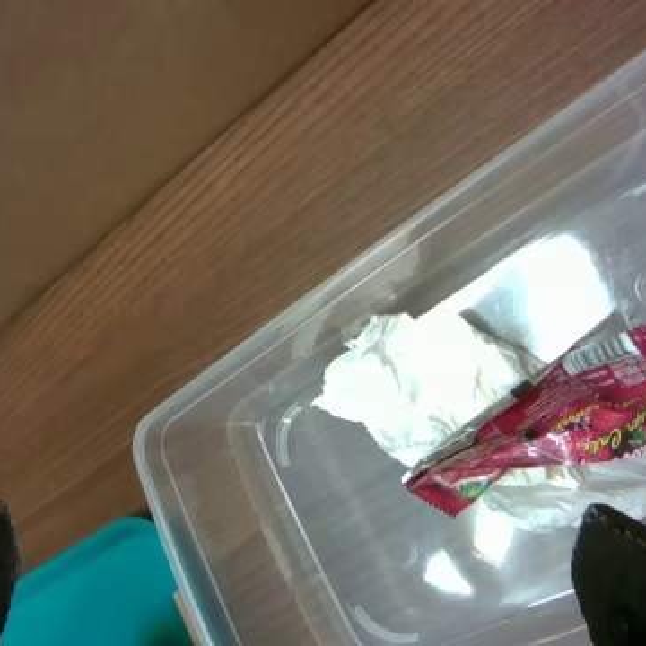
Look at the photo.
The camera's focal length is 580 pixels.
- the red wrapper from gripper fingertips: 21 centimeters
